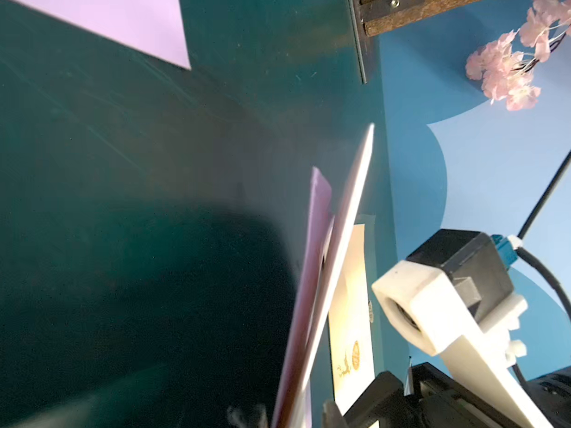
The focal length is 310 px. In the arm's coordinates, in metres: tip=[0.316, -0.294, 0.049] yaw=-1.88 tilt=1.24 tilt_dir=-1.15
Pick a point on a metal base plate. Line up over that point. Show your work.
Metal base plate: pixel (365, 58)
Where the gripper would land: (199, 395)
Error right in the image ≈ 0.273 m
Error up in the image ≈ 0.332 m
Image right, in the arm's axes = (cos(yaw), sin(yaw)) = (cos(-1.88), sin(-1.88)) = (-0.304, -0.953)
Image up, in the arm's axes = (-sin(yaw), cos(yaw)) = (0.953, -0.304)
Move = error right · image right + error up · image up = 0.273 · (-0.304, -0.953) + 0.332 · (0.953, -0.304) = (0.233, -0.361) m
Goal = tip + move = (0.316, -0.294) + (0.233, -0.361) = (0.549, -0.655) m
Length of the move = √(0.233² + (-0.361)²) = 0.430 m
Lined up already (within 0.02 m)? 0.430 ≥ 0.02, so no
